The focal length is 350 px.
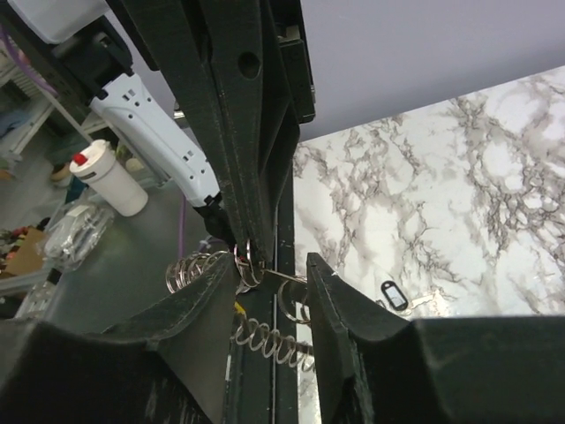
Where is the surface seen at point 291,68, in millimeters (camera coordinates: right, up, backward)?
(3, 69, -163)

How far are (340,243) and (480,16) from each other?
1.572 ft

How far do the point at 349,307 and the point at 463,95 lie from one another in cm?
73.3

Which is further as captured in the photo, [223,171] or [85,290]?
[85,290]

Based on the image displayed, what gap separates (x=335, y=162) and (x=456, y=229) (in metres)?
0.268

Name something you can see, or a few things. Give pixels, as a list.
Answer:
- ring [248,256]

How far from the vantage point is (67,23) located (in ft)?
1.071

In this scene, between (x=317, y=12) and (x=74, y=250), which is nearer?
(x=317, y=12)

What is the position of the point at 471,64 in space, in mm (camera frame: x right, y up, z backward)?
(367, 294, -674)

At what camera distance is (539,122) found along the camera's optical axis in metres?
0.575

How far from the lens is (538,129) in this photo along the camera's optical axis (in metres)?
0.567

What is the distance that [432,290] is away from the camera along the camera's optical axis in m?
0.461

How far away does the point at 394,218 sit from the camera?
55.6cm

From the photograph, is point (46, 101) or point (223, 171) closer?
point (223, 171)

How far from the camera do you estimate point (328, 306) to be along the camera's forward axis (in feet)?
0.283

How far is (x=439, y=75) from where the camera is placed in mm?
691

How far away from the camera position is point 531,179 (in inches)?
20.20

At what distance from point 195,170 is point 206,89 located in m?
0.373
